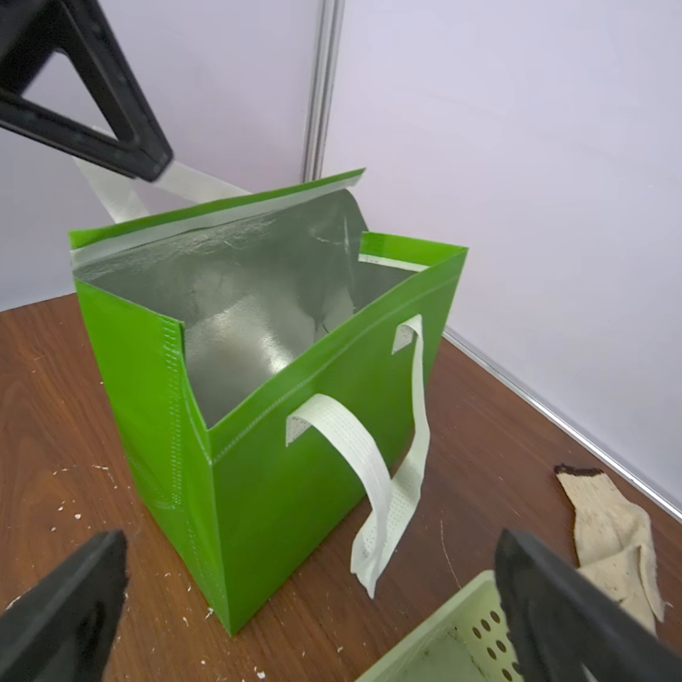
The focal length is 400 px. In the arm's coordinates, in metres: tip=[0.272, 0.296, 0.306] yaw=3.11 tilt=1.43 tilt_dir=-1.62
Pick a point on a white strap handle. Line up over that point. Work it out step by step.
White strap handle: pixel (382, 491)
Where the gripper would land: below the picture
Offset right in the picture ≈ 0.060 m
Offset up in the picture ≈ 0.084 m
Picture right, in the arm's axes = (cos(yaw), sin(yaw)) = (cos(3.11), sin(3.11)) = (-1.000, 0.032)
Picture up, in the arm's axes = (-sin(yaw), cos(yaw)) = (-0.032, -1.000)
Move = offset right × picture right + offset up × picture up = 0.060 × (-1.000, 0.032) + 0.084 × (-0.032, -1.000) = (-0.063, -0.082) m
Goal = tip + move = (0.272, 0.296) + (-0.063, -0.082) = (0.209, 0.214) m
Distance to move = √((-0.063)² + (-0.082)²) = 0.103 m
Lined up already (within 0.02 m)? 0.103 ≥ 0.02, so no
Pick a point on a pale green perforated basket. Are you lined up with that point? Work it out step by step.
Pale green perforated basket: pixel (458, 646)
Where the gripper would land: below the picture
Offset right in the picture ≈ 0.170 m
Offset up in the picture ≈ 0.081 m
Picture right, in the arm's axes = (cos(yaw), sin(yaw)) = (cos(3.11), sin(3.11)) = (-1.000, 0.032)
Picture up, in the arm's axes = (-sin(yaw), cos(yaw)) = (-0.032, -1.000)
Move = offset right × picture right + offset up × picture up = 0.170 × (-1.000, 0.032) + 0.081 × (-0.032, -1.000) = (-0.173, -0.076) m
Goal = tip + move = (0.272, 0.296) + (-0.173, -0.076) = (0.099, 0.220) m
Distance to move = √((-0.173)² + (-0.076)²) = 0.189 m
Lined up (within 0.02 m)? 0.189 ≥ 0.02, so no
